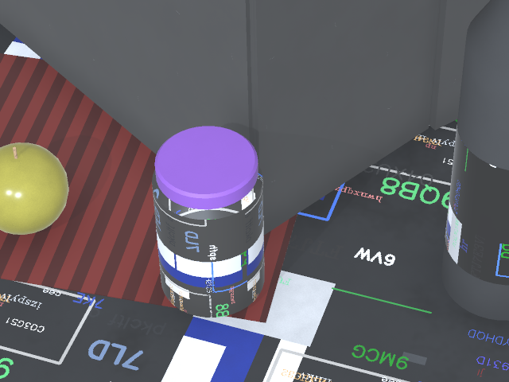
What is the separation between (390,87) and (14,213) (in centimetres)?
30.8

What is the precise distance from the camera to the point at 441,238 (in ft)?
3.91

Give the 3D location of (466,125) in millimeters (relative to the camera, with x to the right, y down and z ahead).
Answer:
(143, -44, 1030)

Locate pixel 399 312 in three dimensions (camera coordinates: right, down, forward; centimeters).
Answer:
(10.8, 9.1, 114.0)

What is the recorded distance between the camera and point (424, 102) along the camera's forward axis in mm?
1250

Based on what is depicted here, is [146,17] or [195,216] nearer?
[195,216]

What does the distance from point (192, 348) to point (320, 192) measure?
0.18 meters

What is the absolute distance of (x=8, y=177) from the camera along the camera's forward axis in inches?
45.54

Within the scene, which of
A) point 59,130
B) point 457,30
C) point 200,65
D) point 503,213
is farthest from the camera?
point 59,130

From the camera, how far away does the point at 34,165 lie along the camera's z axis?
3.817 ft

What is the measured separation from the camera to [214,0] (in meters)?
1.06

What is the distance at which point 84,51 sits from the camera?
1.27 meters

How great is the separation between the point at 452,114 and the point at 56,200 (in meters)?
0.34

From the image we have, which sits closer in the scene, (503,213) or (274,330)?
(503,213)

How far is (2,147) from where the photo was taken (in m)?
1.18

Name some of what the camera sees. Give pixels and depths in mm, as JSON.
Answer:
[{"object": "jar", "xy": [209, 221], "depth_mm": 1057}]

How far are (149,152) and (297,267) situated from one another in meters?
0.17

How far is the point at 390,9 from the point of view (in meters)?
1.14
